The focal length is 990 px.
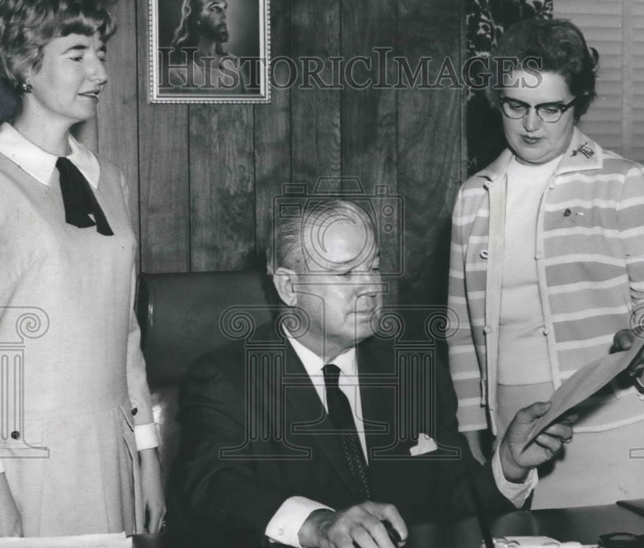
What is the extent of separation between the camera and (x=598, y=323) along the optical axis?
2318 mm

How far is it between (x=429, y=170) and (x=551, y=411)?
70.4 inches

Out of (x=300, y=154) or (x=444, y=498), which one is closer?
(x=444, y=498)

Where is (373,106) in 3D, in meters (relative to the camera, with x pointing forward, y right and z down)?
(3.34, 0.17, -0.57)

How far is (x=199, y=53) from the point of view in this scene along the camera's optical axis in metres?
3.15

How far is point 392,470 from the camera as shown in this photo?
2020 millimetres

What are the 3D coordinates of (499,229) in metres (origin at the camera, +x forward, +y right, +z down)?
(2.39, 0.43, -0.11)

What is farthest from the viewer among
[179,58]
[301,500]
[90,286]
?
[179,58]

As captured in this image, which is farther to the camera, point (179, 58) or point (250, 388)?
point (179, 58)

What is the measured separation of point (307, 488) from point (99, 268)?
1.99ft

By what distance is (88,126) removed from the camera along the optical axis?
116 inches

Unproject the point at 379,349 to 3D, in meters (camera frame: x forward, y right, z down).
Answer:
(2.95, 0.17, 0.22)

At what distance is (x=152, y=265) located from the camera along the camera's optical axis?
10.4ft

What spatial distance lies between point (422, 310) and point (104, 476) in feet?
5.16

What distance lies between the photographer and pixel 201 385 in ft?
6.34

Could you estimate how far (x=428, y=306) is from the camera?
3370mm

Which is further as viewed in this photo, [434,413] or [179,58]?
[179,58]

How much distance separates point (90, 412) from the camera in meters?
2.00

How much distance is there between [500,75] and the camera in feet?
7.67

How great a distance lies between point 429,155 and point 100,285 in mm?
1661

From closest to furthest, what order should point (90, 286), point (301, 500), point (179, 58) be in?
point (301, 500) → point (90, 286) → point (179, 58)

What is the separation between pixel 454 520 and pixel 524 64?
1097 mm

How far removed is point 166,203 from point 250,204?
27cm
